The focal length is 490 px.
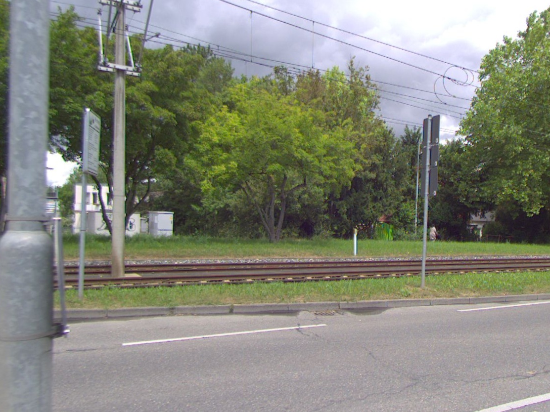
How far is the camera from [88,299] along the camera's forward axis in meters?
8.50

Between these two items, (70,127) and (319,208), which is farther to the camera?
(319,208)

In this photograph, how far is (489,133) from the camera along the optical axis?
37426mm

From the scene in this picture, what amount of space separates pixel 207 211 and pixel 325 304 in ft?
105

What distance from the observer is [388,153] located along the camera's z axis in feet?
117

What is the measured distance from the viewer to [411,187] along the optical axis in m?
39.0

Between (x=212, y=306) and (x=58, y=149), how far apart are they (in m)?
13.0

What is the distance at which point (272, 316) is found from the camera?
7.85 m

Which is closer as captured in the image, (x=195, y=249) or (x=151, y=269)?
(x=151, y=269)

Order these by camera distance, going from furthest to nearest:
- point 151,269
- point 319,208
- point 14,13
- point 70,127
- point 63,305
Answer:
1. point 319,208
2. point 70,127
3. point 151,269
4. point 63,305
5. point 14,13

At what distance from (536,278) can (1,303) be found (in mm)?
11517

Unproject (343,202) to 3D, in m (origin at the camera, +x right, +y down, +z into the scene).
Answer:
(4.97, -0.27, 34.84)

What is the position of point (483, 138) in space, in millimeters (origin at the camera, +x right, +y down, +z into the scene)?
(16606, -5238, 37505)

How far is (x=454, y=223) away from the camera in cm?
4291

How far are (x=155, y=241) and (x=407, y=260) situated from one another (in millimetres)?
10127

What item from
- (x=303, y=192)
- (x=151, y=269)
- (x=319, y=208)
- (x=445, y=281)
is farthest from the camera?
(x=319, y=208)

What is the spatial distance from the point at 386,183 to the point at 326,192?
15.2 feet

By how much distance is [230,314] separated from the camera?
26.3 ft

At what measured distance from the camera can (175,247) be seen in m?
19.1

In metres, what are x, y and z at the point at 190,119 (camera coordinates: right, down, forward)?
(-3.66, -3.62, 22.30)

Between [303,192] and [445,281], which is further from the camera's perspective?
[303,192]

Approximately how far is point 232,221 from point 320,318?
96.9 feet

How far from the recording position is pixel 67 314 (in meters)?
7.97
